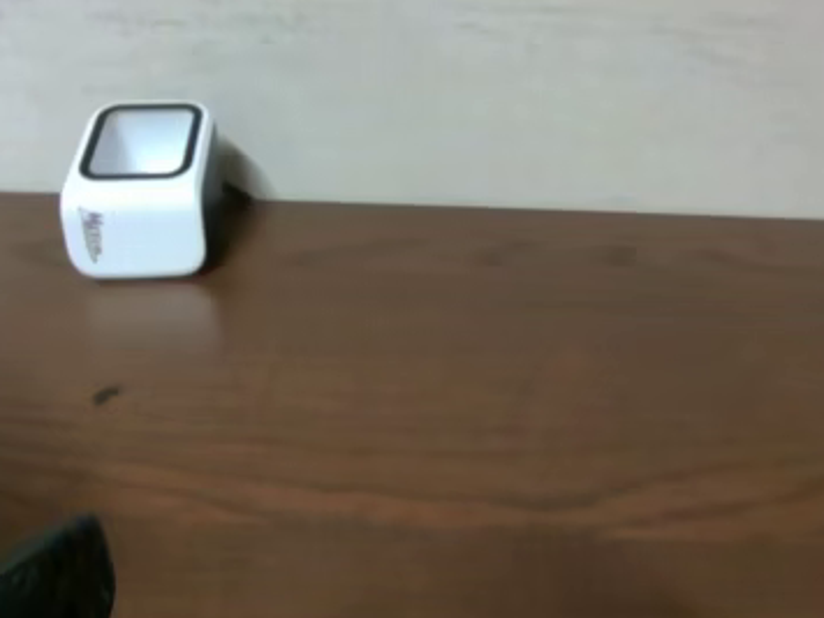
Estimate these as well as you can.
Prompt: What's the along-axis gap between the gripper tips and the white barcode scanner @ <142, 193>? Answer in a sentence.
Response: Only counting the approach direction, the white barcode scanner @ <142, 193> is forward of the fingertip plane by 15.2 in.

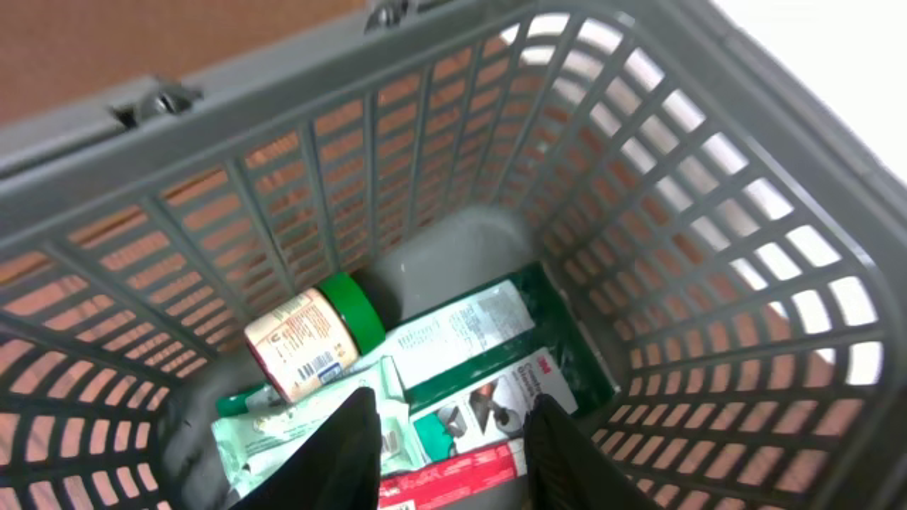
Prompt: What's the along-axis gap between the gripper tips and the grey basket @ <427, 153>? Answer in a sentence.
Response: Only counting the approach direction, the grey basket @ <427, 153> is forward of the fingertip plane by 9.6 in.

